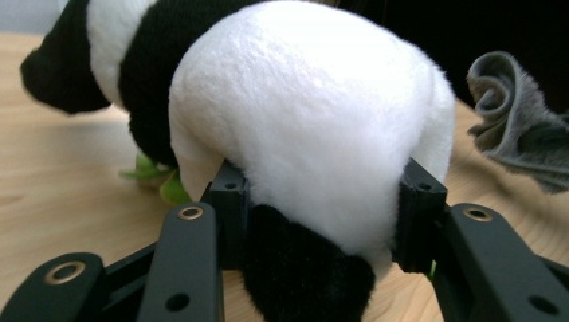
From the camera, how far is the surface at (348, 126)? 7.6 centimeters.
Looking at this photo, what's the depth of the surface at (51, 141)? 19.1 centimeters.
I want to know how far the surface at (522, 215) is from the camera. 34.3 centimeters.
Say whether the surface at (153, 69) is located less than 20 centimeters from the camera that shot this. Yes.
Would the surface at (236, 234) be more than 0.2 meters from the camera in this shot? No.
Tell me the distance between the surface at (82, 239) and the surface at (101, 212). 1.9 centimeters.
